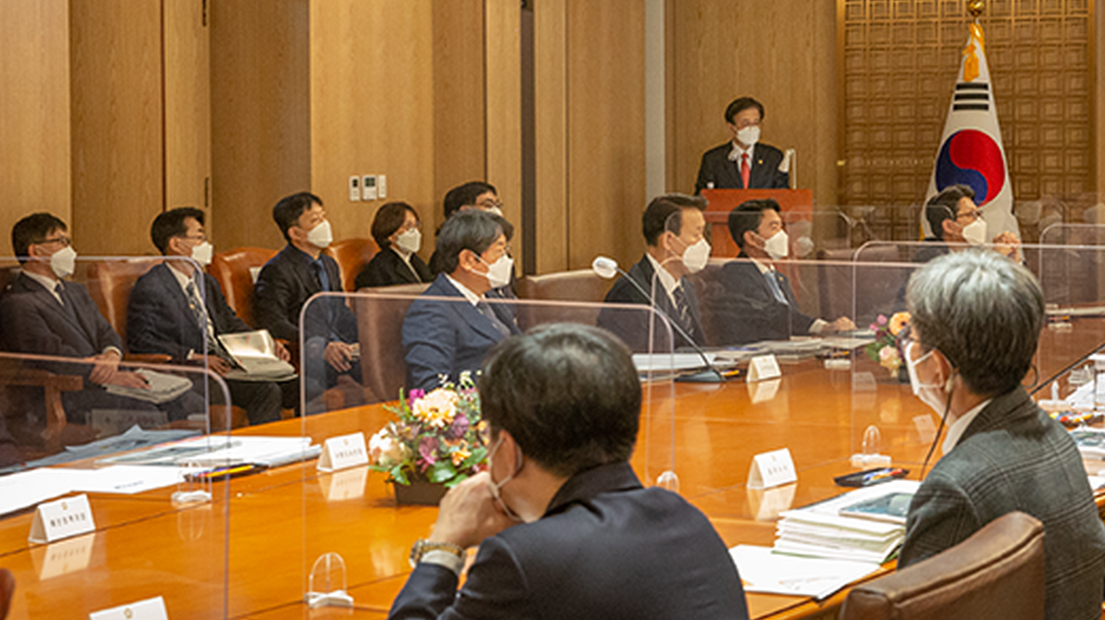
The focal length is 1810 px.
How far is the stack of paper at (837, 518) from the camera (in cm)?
337.5
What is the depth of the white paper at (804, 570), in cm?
313.7
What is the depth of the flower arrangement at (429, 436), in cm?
345.9
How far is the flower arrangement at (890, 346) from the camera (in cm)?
470.7
